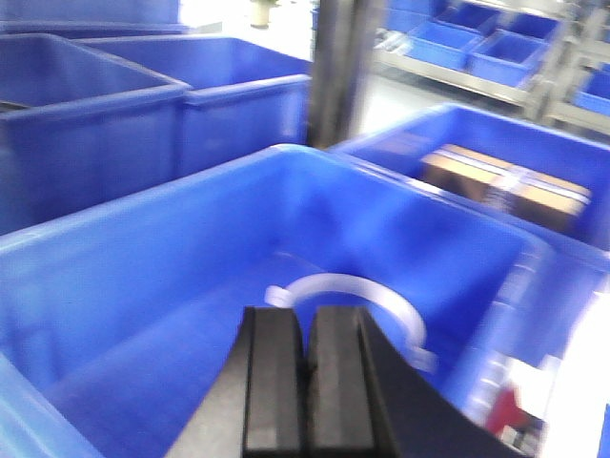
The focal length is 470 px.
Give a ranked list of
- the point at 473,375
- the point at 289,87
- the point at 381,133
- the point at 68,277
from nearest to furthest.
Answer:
the point at 473,375 < the point at 68,277 < the point at 381,133 < the point at 289,87

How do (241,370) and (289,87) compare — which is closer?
(241,370)

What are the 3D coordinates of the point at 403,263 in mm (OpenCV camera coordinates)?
(119, 63, 559)

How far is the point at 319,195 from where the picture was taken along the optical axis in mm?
598

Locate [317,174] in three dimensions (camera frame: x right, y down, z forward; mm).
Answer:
(19, -46, 590)

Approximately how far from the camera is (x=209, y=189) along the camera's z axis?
1.609 feet

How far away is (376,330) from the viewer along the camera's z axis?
0.342 ft

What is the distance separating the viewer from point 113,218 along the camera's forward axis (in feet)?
1.326

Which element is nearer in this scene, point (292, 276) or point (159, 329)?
point (159, 329)

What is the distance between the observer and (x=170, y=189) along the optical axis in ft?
1.473

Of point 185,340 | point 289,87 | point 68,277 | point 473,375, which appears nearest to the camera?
point 473,375

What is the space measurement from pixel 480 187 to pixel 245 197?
0.440m

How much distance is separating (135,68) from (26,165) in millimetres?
260

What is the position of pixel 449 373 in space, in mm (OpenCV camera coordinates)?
(156, 174, 506)

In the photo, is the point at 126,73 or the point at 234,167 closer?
the point at 234,167

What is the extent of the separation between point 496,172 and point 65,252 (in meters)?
0.707

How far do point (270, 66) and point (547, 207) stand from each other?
25.86 inches

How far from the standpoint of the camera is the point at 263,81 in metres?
0.824

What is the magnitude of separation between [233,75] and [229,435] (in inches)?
45.46

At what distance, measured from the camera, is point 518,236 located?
18.63 inches

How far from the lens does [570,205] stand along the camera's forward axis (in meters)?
0.750

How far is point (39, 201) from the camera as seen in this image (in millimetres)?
593
